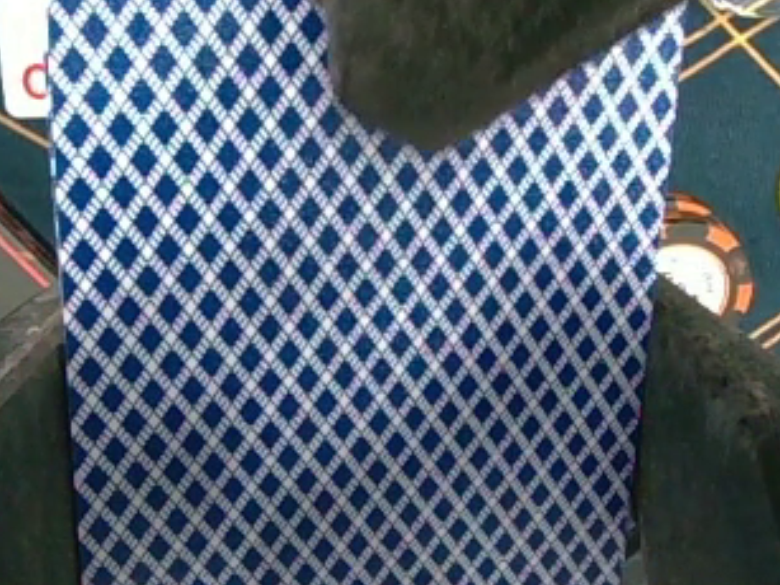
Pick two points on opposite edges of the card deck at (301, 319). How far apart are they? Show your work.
Real span ≈ 6.2 cm
Edge pixels: (64, 319), (649, 319)
Span in pixels = 649 − 64 = 585 px
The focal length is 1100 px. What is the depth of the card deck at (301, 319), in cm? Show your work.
Distance = focal length × real span ÷ span in pixels = 1100 × 6.2 ÷ 585 = 11.7 cm
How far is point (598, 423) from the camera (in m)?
0.12
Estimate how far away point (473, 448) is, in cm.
12.0
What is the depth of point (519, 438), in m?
0.12
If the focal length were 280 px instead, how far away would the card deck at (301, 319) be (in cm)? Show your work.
Distance = focal length × real span ÷ span in pixels = 280 × 6.2 ÷ 585 = 3.0 cm
